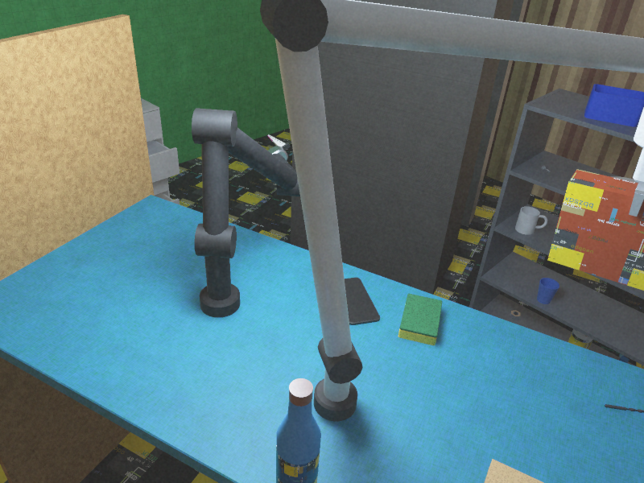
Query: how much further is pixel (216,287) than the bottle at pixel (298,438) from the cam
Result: Measured from the camera, pixel (216,287) sits behind the bottle at pixel (298,438) by 38.5 cm.
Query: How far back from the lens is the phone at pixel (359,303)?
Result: The depth of the phone at pixel (359,303) is 114.8 cm.
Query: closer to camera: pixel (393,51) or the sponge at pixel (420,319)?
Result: Of pixel (393,51) and the sponge at pixel (420,319), the one in front from the camera's view is the sponge at pixel (420,319).
